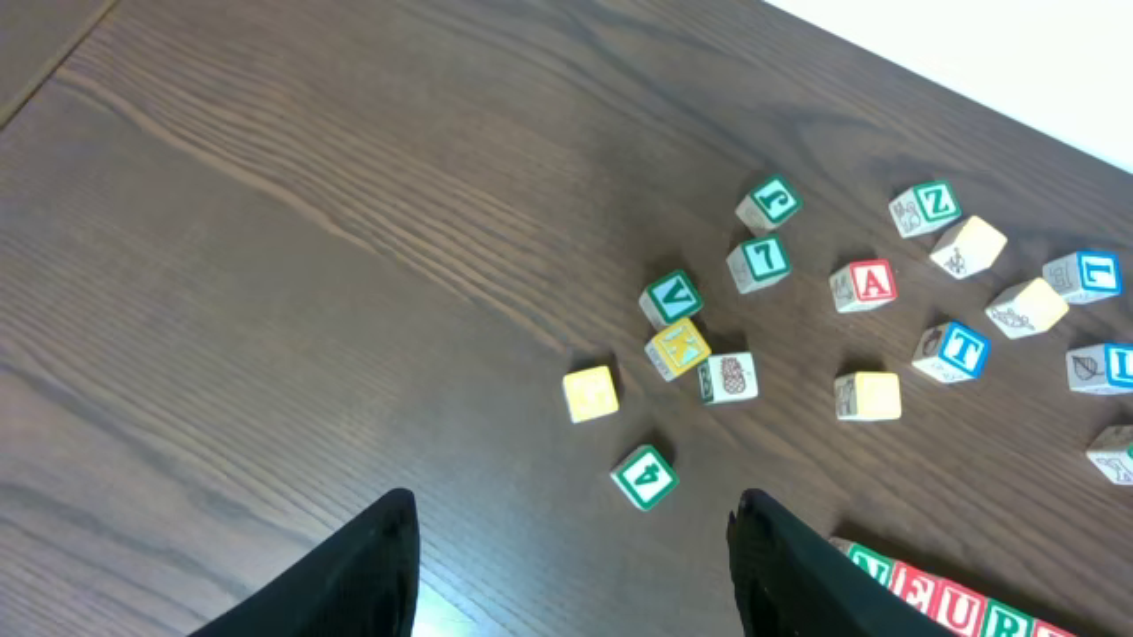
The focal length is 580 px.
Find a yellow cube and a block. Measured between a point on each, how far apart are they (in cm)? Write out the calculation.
Yellow cube: at (588, 386), depth ≈ 37.3 cm
Block: at (1029, 308), depth ≈ 40.1 cm
Difference across the image ≈ 31.6 cm
Depth difference = 40.1 − 37.3 = 2.8 cm
Distance = √(difference across the image² + depth difference²) = √(31.6² + 2.8²) = 31.7 cm
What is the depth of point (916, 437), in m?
0.406
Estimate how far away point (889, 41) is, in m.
0.470
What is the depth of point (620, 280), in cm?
42.2
